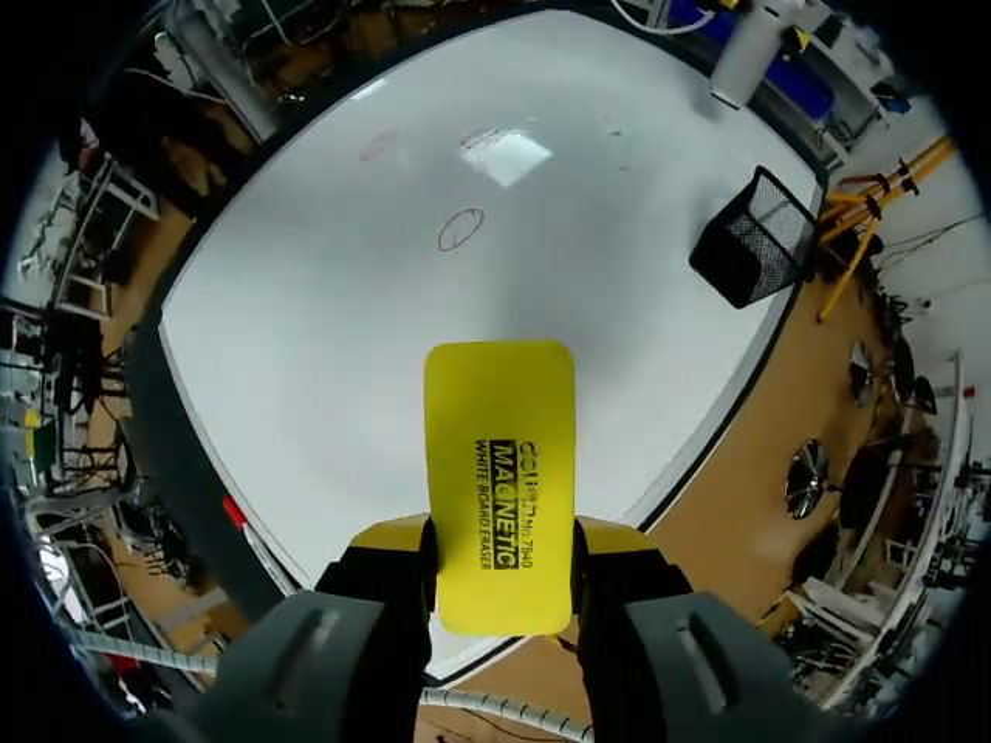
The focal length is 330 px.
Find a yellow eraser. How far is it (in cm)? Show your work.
Pixel: (497, 398)
Opposite edges: (429, 491), (573, 486)
Apparent span = sqrt((573 - 429)^2 + (491 - 486)^2) = 144 px
Real span: about 4.3 cm
Distance = focal length * real span / apparent span = 330 * 4.3 / 144 = 9.9 cm
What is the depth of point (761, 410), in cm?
24.2
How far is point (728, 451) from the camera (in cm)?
24.0
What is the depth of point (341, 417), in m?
0.244
